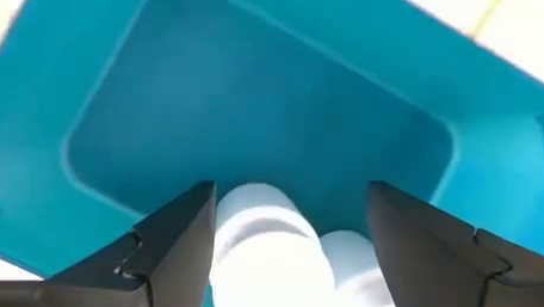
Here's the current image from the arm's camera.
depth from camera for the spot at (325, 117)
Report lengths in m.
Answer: approximately 0.185 m
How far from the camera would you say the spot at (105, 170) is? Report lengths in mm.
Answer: approximately 174 mm
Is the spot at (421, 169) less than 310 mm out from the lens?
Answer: yes
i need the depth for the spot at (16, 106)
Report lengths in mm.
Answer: approximately 124 mm
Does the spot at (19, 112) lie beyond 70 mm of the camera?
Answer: yes
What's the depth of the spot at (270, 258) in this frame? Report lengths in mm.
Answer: approximately 112 mm
